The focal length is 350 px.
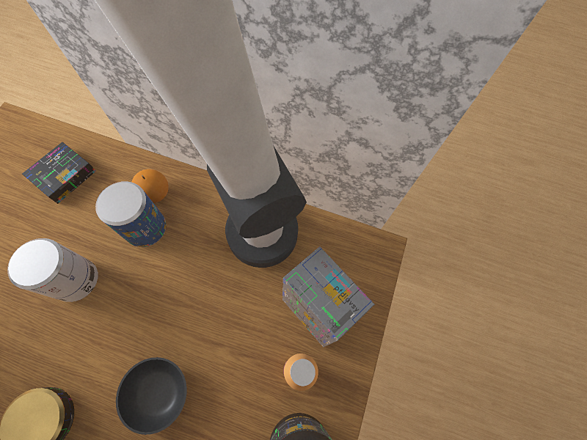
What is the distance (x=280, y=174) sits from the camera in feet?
1.396

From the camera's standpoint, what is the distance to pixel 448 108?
588mm

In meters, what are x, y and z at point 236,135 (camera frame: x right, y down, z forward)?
(-0.047, -0.070, 0.291)

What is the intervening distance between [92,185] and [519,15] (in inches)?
28.19

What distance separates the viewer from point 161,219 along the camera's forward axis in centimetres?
60.5

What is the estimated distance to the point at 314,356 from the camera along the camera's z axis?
55.6 cm

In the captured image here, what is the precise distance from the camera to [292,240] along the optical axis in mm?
593

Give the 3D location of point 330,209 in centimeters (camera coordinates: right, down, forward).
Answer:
(11.4, -3.3, 107.7)

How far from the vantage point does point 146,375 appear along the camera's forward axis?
20.92 inches

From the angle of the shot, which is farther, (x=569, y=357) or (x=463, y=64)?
(x=569, y=357)

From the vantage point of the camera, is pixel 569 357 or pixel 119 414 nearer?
pixel 119 414

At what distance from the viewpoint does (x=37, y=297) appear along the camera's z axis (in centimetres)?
57.7

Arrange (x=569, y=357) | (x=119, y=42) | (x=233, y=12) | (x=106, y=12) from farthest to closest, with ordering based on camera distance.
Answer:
(x=569, y=357) → (x=119, y=42) → (x=233, y=12) → (x=106, y=12)

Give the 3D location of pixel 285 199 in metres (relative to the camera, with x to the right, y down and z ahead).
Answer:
(-0.009, -0.024, 0.415)

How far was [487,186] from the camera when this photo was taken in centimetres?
169.6

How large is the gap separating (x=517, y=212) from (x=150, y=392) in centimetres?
171.6

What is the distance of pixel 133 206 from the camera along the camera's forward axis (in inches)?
20.71

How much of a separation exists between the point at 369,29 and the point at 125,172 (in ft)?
1.628

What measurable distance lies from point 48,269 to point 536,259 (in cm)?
178.3

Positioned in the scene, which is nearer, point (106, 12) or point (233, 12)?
point (106, 12)

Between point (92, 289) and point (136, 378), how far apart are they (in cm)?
16.6

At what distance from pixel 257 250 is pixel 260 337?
5.51 inches

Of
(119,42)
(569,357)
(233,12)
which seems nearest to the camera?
(233,12)
